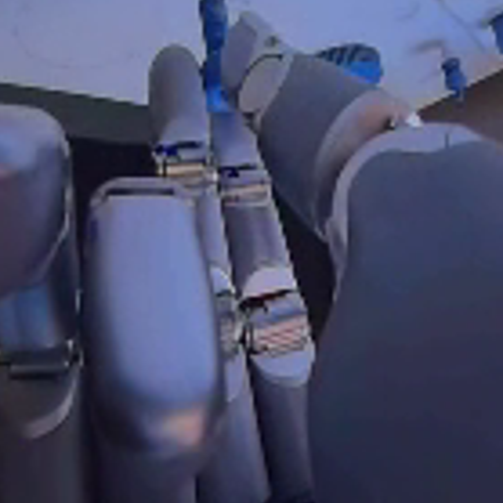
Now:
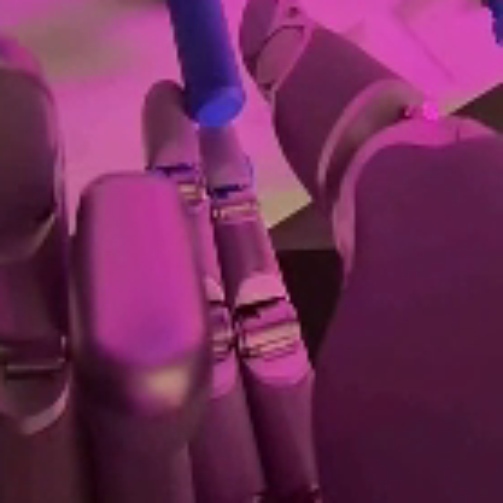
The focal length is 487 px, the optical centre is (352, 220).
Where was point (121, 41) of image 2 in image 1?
out of view
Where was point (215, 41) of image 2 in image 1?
out of view
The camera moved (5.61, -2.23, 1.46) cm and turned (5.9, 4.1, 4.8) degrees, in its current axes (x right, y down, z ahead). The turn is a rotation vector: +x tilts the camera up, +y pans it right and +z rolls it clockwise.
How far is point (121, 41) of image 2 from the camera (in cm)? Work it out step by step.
Match in image 1: out of view, so can't triangulate
Estimated depth ~ 15.5 cm
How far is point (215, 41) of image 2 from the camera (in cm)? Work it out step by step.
Match in image 1: out of view, so can't triangulate
Estimated depth ~ 12.4 cm
